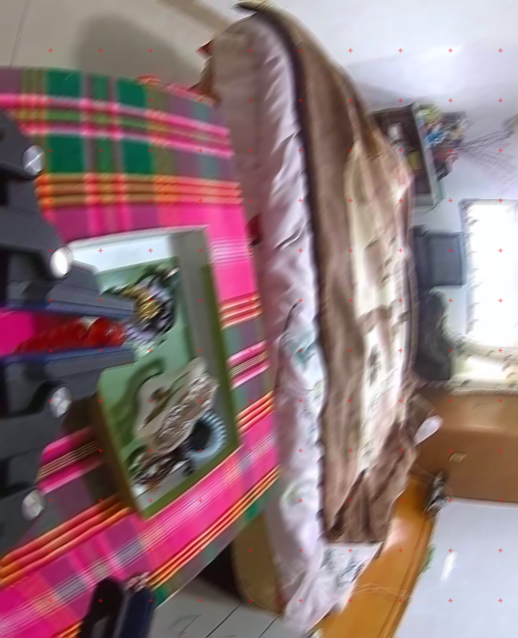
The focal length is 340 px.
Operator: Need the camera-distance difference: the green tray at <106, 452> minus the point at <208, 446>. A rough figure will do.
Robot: About -0.09 meters.
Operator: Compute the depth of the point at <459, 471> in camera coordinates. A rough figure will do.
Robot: It's roughly 1.79 meters from the lens.
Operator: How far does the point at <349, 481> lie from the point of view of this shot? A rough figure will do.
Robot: It's about 1.02 meters away.
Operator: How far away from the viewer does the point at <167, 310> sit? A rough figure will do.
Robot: Looks like 0.29 meters.
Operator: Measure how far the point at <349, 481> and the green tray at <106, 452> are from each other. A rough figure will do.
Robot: My estimate is 0.99 meters.
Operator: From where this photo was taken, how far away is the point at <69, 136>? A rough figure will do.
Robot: Approximately 0.22 meters.
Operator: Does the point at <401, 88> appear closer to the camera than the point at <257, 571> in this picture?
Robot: no
